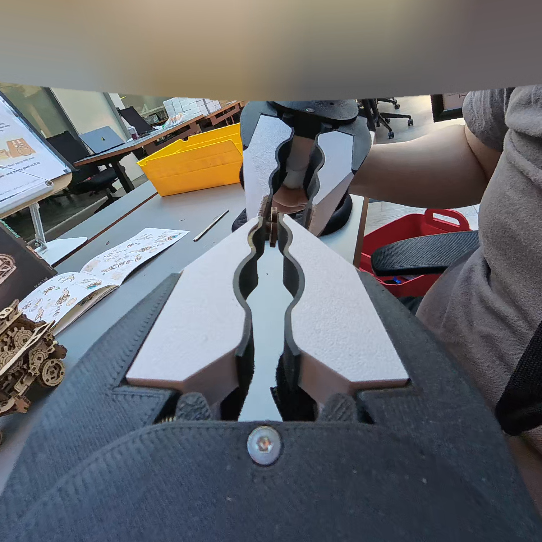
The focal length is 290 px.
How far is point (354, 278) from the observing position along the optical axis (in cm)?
9.3

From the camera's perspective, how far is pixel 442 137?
0.330 metres

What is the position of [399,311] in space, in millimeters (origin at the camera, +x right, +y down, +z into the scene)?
(36, 11, 82)

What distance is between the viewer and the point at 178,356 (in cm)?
7.2

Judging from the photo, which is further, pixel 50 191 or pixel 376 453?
pixel 50 191

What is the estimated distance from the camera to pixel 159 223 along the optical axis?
607 mm

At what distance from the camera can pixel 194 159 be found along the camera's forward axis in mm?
654

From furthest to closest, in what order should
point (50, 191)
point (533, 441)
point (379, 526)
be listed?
point (50, 191) → point (533, 441) → point (379, 526)

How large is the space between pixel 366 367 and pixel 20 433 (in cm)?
34.2

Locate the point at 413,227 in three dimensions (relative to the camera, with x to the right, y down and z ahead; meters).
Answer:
(0.615, -0.196, 1.233)

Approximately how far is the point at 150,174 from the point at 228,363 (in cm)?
76.2

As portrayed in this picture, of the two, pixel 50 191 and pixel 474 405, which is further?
pixel 50 191

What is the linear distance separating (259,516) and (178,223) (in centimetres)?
57.6

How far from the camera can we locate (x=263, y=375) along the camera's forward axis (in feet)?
0.809

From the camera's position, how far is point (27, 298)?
1.506 feet

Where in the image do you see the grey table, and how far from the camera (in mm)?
[168, 208], 671 mm

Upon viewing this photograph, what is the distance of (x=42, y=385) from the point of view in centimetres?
29.7

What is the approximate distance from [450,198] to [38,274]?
24.96 inches
